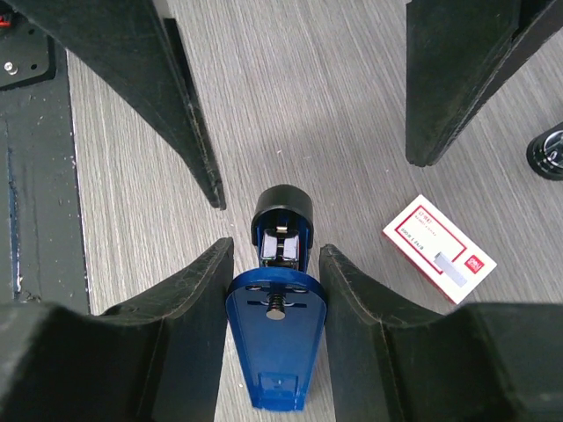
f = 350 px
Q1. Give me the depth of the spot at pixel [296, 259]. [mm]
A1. 134 mm

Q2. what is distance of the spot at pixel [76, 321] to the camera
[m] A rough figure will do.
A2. 0.04 m

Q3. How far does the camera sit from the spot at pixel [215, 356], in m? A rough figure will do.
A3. 0.11 m

